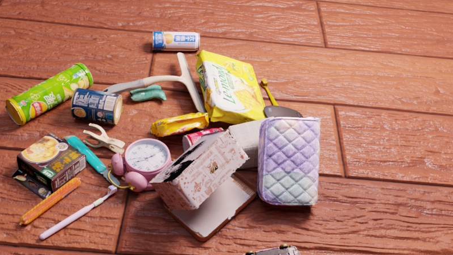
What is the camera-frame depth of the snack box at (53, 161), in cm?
116.7
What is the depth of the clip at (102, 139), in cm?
121.9
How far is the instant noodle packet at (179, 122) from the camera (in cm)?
124.7
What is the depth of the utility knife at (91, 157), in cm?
120.3
